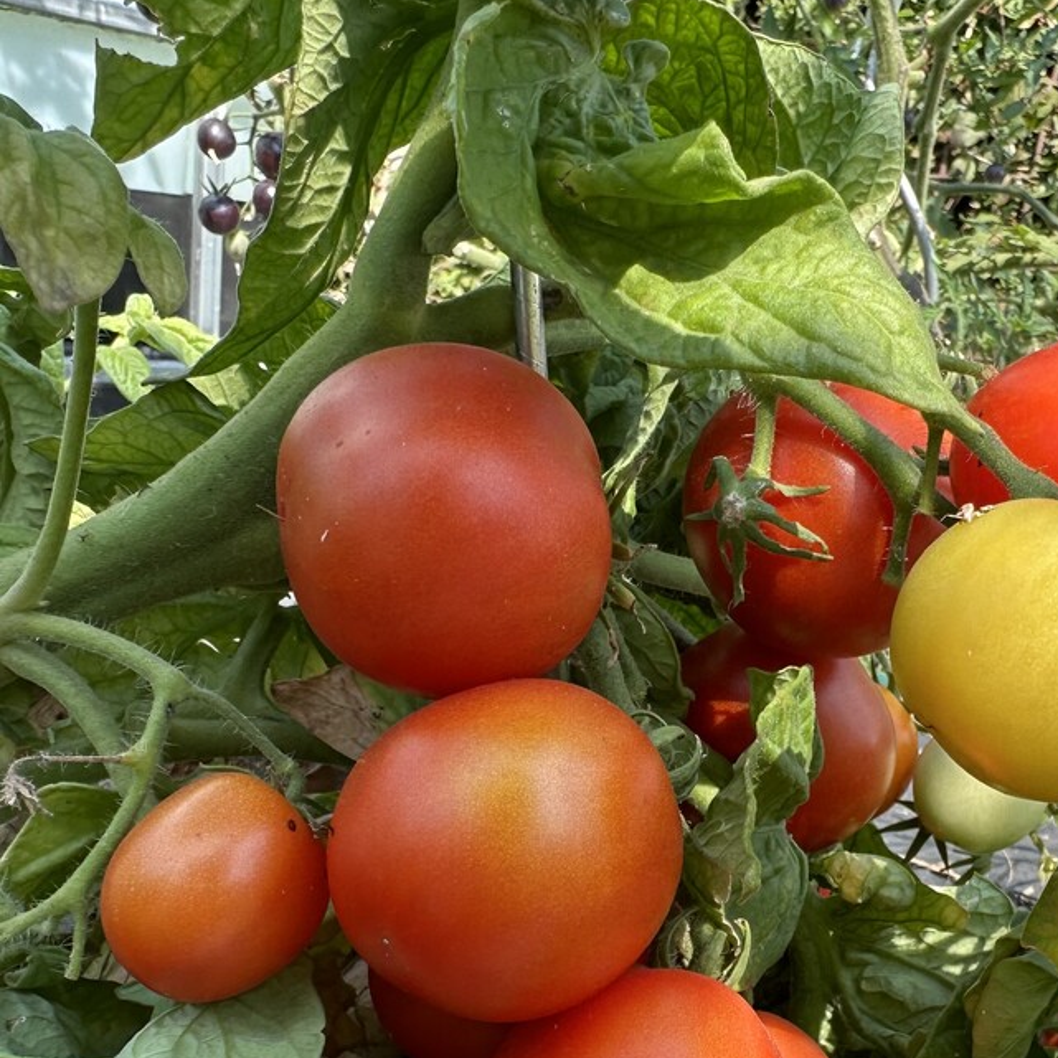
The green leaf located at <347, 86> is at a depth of 35.9 centimeters.
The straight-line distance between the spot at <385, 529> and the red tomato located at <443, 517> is 1.1 centimeters.
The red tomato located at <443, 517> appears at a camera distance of 33.4 centimeters.
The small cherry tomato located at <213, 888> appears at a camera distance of 35.5 centimeters.
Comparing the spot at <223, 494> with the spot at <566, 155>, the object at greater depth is the spot at <223, 494>.
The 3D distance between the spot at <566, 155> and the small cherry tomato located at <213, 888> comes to 14.3 centimeters.
